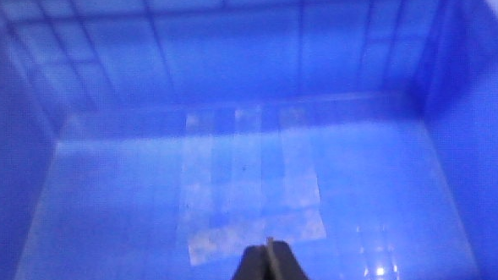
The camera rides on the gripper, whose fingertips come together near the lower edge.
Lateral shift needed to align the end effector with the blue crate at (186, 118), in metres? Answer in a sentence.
Measured sideways from the fingers, the position of the blue crate at (186, 118) is 0.082m to the left.
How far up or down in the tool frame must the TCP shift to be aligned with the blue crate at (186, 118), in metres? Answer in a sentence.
The up/down move of the end effector in its own frame that lines it up with the blue crate at (186, 118) is 0.042m down.
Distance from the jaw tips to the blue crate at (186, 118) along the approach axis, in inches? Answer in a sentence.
To be level with the blue crate at (186, 118), the gripper must still advance 13.4in.
